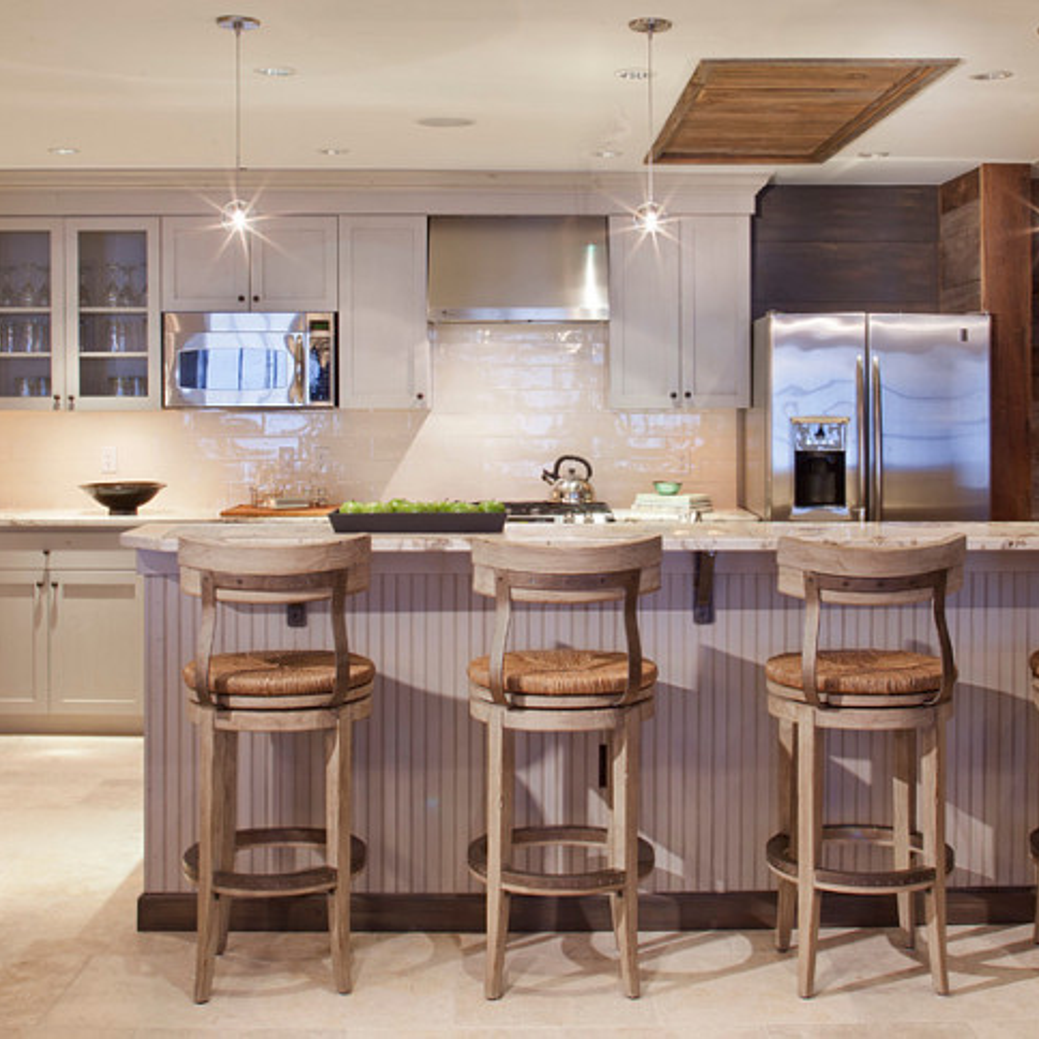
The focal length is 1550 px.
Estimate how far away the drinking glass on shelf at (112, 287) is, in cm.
672.7
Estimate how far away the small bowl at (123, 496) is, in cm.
666.0
